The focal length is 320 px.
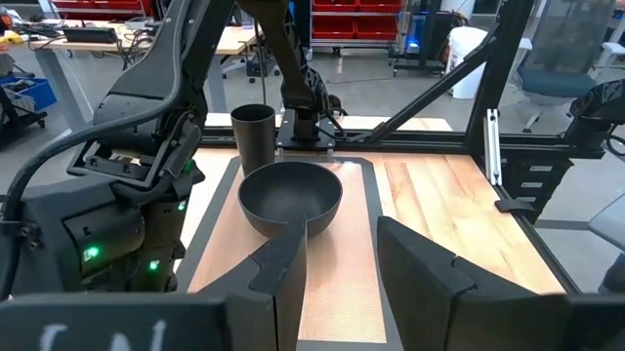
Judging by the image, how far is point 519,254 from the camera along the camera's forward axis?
456 millimetres

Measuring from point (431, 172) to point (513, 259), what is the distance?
230mm

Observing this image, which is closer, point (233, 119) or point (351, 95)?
point (233, 119)

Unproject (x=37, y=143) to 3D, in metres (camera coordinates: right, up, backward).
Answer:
(-2.251, 0.282, -2.537)

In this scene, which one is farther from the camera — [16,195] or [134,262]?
[134,262]

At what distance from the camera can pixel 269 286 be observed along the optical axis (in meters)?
0.062

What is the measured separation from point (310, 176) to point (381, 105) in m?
2.791

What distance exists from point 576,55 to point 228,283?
10.913 feet

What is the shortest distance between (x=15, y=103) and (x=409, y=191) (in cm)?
345.9

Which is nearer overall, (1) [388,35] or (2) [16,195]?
(2) [16,195]

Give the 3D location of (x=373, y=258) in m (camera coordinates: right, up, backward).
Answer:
(0.083, -0.114, -0.450)

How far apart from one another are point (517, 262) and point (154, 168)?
0.476m

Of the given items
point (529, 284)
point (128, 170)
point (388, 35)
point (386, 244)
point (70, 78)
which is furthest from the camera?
point (388, 35)

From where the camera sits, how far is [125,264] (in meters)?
0.231

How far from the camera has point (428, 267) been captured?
69 mm

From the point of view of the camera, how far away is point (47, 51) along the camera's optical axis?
2.260 metres

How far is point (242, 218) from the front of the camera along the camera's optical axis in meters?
0.515

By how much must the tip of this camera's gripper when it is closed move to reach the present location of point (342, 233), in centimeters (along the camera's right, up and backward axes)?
(3.2, -6.6, -38.0)

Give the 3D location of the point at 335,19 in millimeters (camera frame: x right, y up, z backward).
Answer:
(289, 2263, -4485)

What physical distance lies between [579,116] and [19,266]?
0.872 meters

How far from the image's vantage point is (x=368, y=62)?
4377 millimetres

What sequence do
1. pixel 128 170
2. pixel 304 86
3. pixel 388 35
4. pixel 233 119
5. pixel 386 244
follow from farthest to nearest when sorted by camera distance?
pixel 388 35 > pixel 304 86 > pixel 233 119 > pixel 128 170 > pixel 386 244

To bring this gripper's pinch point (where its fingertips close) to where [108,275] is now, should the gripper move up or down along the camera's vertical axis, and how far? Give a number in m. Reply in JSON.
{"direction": "down", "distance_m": 0.048}

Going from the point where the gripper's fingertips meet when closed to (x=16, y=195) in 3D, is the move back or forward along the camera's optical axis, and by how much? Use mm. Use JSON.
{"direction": "forward", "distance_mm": 65}

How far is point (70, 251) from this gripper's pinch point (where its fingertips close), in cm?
17.2

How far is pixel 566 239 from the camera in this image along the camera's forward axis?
1.573m

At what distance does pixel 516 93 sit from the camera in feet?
9.908
